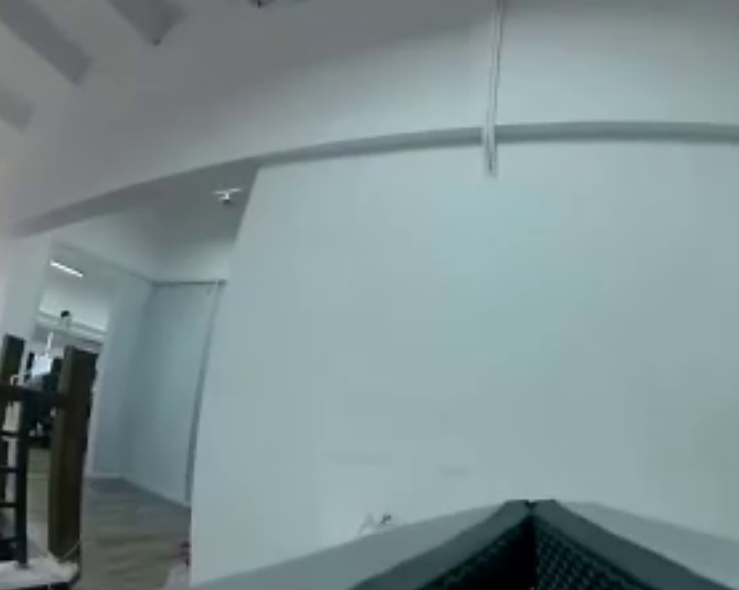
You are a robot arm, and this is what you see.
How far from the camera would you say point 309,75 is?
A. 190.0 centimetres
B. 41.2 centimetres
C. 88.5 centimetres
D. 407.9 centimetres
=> A
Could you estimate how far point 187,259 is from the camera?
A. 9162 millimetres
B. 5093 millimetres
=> B
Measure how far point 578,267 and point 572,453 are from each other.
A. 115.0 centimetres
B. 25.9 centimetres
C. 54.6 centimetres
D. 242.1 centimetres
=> C
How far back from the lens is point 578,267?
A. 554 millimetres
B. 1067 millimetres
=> B
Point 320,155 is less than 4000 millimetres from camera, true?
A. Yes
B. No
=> A
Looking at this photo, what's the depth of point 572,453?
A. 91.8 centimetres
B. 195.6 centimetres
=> A
